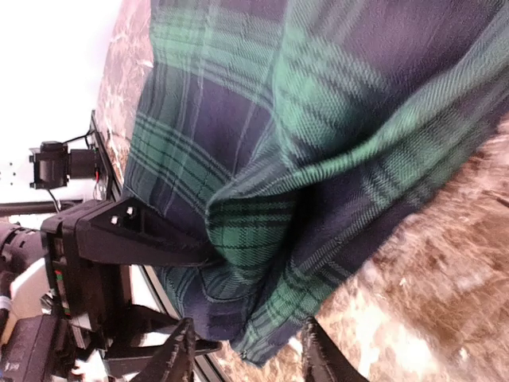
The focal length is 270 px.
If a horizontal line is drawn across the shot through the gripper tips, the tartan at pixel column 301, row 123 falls above it.
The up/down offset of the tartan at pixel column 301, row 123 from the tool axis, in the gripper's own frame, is 7.1 centimeters up.
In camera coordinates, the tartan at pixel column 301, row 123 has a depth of 8.1 centimeters.
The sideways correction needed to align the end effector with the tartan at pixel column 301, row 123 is 1.6 centimeters right.
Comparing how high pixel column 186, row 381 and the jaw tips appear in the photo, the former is lower.
